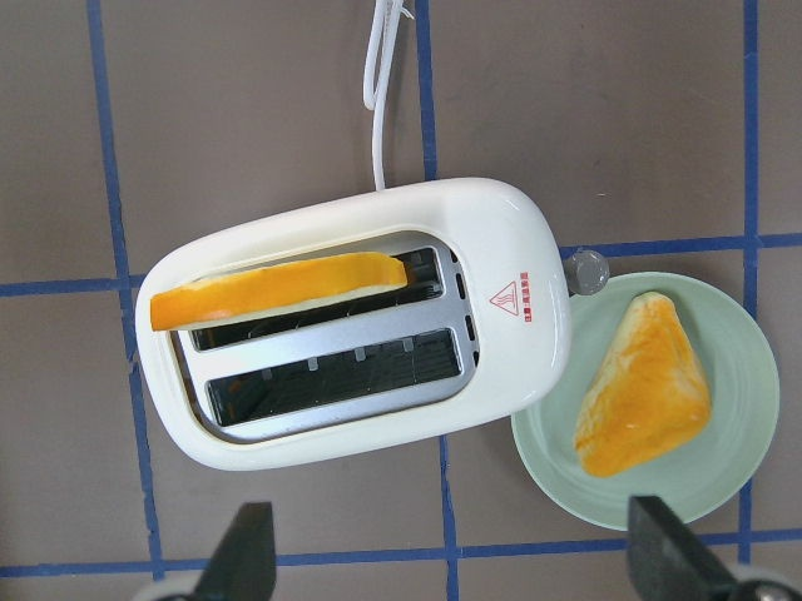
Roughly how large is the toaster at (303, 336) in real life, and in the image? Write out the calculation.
Real size ≈ 22.0 cm
Edge pixels: (144, 373), (564, 276)
Size in the image = √((564 - 144)² + (373 - 276)²) = 431 px
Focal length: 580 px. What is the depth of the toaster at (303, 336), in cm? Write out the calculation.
Distance = focal length × real size / size in the image = 580 × 22.0 / 431 = 29.6 cm
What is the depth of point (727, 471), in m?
0.447
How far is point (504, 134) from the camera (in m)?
0.433
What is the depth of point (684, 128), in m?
0.430
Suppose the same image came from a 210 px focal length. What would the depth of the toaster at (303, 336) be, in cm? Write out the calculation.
Distance = focal length × real size / size in the image = 210 × 22.0 / 431 = 10.7 cm
